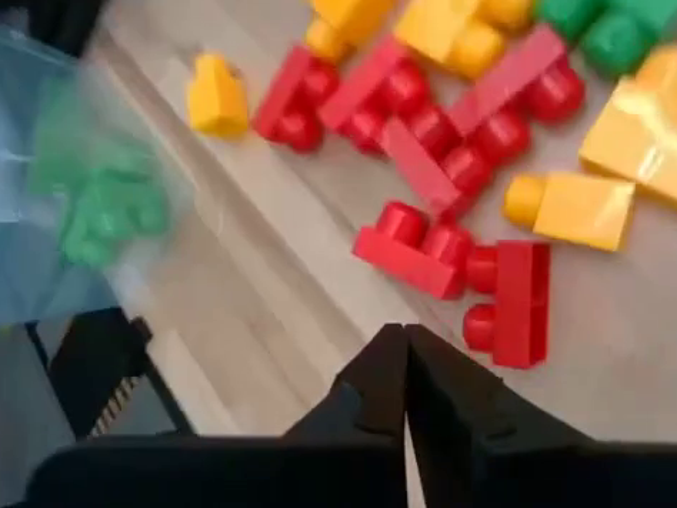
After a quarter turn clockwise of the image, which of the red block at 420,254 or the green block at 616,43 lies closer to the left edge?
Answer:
the red block
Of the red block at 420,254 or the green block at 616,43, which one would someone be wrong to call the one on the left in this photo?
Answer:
the green block
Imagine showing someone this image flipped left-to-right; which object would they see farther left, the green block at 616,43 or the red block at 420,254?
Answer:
the green block
